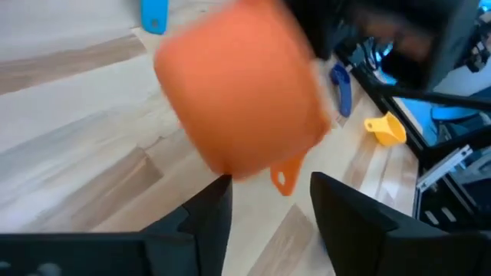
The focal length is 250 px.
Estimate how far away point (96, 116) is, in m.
0.241
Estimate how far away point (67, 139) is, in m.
0.217
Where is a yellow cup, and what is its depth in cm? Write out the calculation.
Pixel: (386, 126)
Opposite edges: (381, 117), (390, 146)
Size in the image = sqrt((390 - 381)^2 + (146 - 117)^2) = 30 px
True size ≈ 7.0 cm
Depth = focal length * true size / size in the image = 250 * 7.0 / 30 = 58.3 cm
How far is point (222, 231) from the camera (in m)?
0.083
